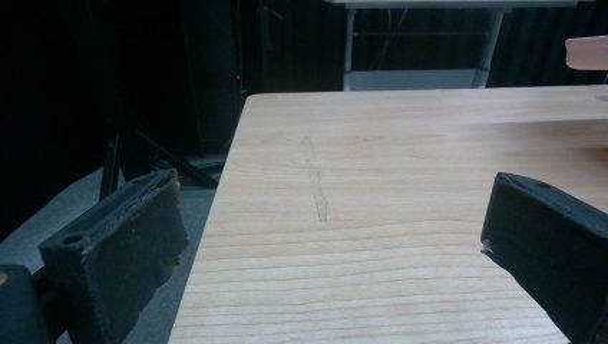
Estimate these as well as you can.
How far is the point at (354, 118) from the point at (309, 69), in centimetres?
117.5

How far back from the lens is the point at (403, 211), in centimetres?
29.0

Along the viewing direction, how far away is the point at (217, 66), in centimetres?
148.1

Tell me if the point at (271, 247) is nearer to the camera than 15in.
Yes

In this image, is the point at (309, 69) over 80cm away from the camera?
Yes

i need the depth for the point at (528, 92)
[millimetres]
549

